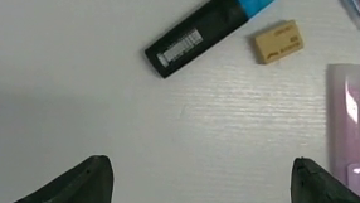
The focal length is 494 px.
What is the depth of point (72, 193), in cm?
11.3
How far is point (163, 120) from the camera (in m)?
0.35
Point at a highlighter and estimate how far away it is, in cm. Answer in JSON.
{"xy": [213, 22], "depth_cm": 33.8}
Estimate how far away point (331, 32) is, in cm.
37.2
